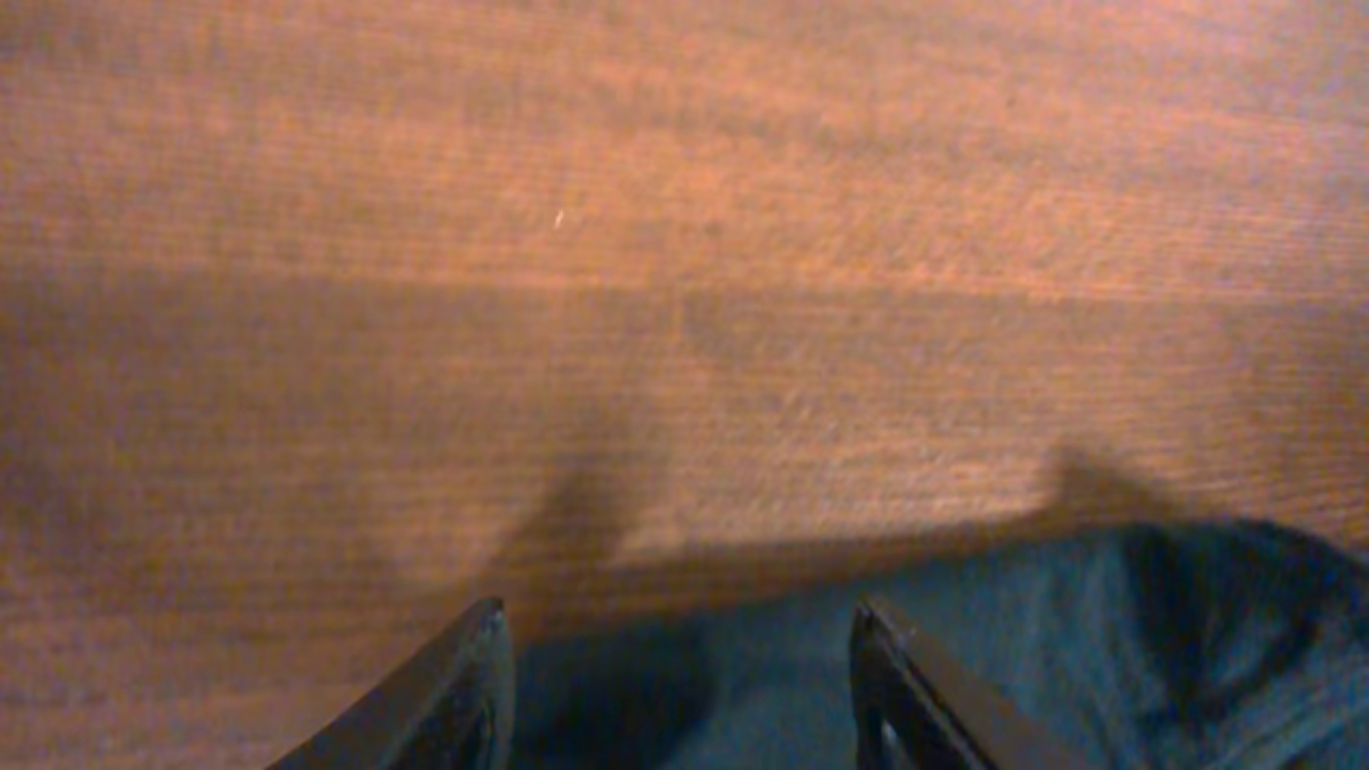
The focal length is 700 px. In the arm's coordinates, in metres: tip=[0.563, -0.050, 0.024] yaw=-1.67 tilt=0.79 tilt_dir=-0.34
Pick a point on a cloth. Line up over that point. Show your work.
Cloth: at (1166, 638)
Spot straight below the gripper: (640, 624)
Error right in the image ≈ 0.107 m
Error up in the image ≈ -0.002 m
Image right, in the arm's axes = (cos(yaw), sin(yaw)) = (cos(-1.67), sin(-1.67)) = (-0.099, -0.995)
Image up, in the arm's axes = (-sin(yaw), cos(yaw)) = (0.995, -0.099)
Move = error right · image right + error up · image up = 0.107 · (-0.099, -0.995) + (-0.002) · (0.995, -0.099) = (-0.013, -0.106) m
Target = tip + move = (0.563, -0.050) + (-0.013, -0.106) = (0.550, -0.156) m
Distance to move = √((-0.013)² + (-0.106)²) = 0.107 m
Lined up already (within 0.02 m)? 0.107 ≥ 0.02, so no
